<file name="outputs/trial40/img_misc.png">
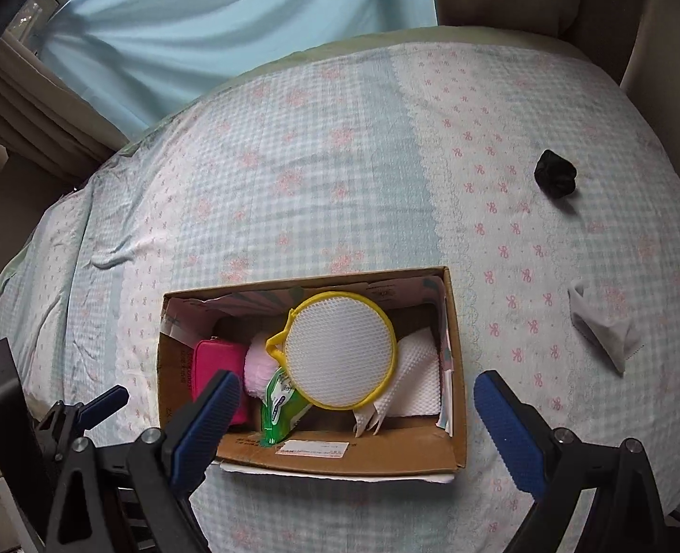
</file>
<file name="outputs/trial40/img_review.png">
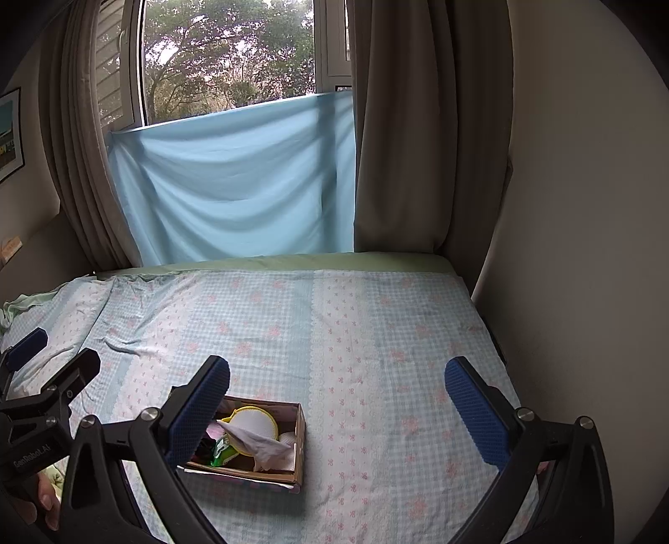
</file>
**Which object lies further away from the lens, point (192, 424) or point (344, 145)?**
point (344, 145)

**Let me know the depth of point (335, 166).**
1016 millimeters

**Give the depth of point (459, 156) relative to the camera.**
756 millimeters

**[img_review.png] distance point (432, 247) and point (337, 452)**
842 millimeters

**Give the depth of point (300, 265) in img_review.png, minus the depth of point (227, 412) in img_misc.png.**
875 millimeters

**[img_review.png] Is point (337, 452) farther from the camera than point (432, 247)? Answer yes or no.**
no

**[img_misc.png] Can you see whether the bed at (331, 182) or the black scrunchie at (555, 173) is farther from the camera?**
the bed

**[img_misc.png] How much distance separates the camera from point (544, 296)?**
278 millimeters

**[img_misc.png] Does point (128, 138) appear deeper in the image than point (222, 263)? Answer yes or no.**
yes

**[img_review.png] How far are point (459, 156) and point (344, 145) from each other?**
468 millimeters

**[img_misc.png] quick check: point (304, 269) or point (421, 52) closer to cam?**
point (304, 269)

